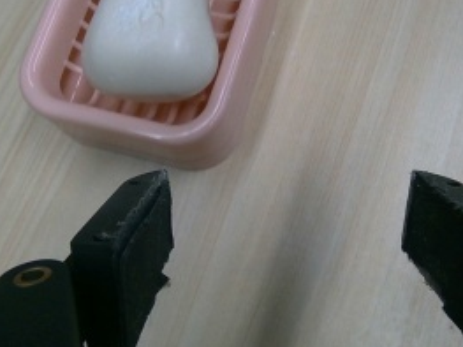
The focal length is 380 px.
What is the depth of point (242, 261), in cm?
15.8
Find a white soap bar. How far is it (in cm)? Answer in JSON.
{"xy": [150, 29], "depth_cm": 13.1}
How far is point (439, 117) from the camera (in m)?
0.17
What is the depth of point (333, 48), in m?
0.18
